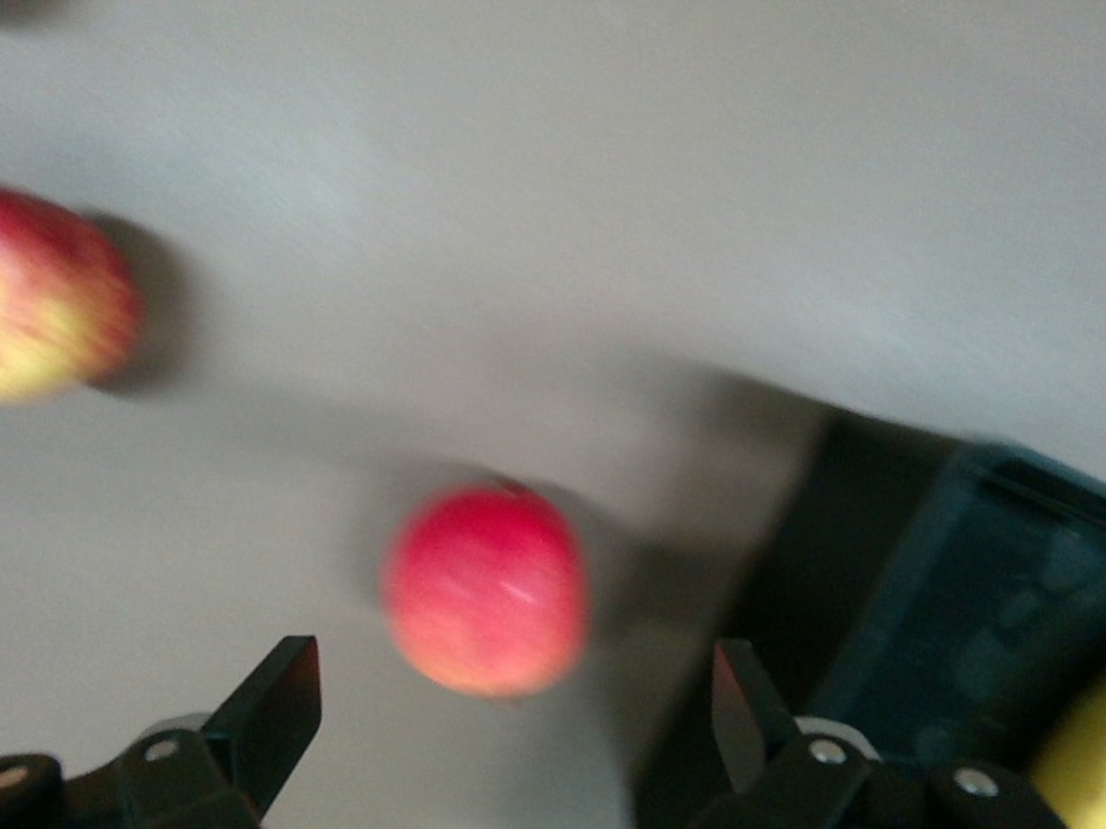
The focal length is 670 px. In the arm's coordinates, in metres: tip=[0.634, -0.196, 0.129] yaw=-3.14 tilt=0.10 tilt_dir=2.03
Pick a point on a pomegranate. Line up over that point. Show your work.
Pomegranate: pixel (486, 589)
Where the gripper would land: (519, 566)
Error right in the picture ≈ -0.011 m
Error up in the picture ≈ -0.007 m
Picture right, in the arm's axes = (cos(yaw), sin(yaw)) = (cos(-3.14), sin(-3.14)) = (-1.000, -0.002)
Picture up, in the arm's axes = (-sin(yaw), cos(yaw)) = (0.002, -1.000)
Move = error right · picture right + error up · picture up = -0.011 · (-1.000, -0.002) + (-0.007) · (0.002, -1.000) = (0.011, 0.007) m
New position = tip + move = (0.634, -0.196) + (0.011, 0.007) = (0.645, -0.189) m
Distance to move = √(0.011² + 0.007²) = 0.013 m
Lined up before the move (within 0.02 m)? 0.013 < 0.02, so yes
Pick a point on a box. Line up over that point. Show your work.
Box: pixel (968, 589)
Where the gripper would land: (519, 566)
Error right in the picture ≈ 0.209 m
Error up in the picture ≈ -0.046 m
Picture right, in the arm's axes = (cos(yaw), sin(yaw)) = (cos(-3.14), sin(-3.14)) = (-1.000, -0.002)
Picture up, in the arm's axes = (-sin(yaw), cos(yaw)) = (0.002, -1.000)
Move = error right · picture right + error up · picture up = 0.209 · (-1.000, -0.002) + (-0.046) · (0.002, -1.000) = (-0.209, 0.046) m
New position = tip + move = (0.634, -0.196) + (-0.209, 0.046) = (0.425, -0.150) m
Distance to move = √((-0.209)² + 0.046²) = 0.214 m
Lined up before the move (within 0.02 m)? 0.214 ≥ 0.02, so no
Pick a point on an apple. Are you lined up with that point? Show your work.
Apple: pixel (52, 294)
Where the gripper would land: (519, 566)
Error right in the picture ≈ -0.149 m
Error up in the picture ≈ 0.096 m
Picture right, in the arm's axes = (cos(yaw), sin(yaw)) = (cos(-3.14), sin(-3.14)) = (-1.000, -0.002)
Picture up, in the arm's axes = (-sin(yaw), cos(yaw)) = (0.002, -1.000)
Move = error right · picture right + error up · picture up = -0.149 · (-1.000, -0.002) + 0.096 · (0.002, -1.000) = (0.149, -0.096) m
New position = tip + move = (0.634, -0.196) + (0.149, -0.096) = (0.783, -0.292) m
Distance to move = √(0.149² + (-0.096)²) = 0.177 m
Lined up (within 0.02 m)? 0.177 ≥ 0.02, so no
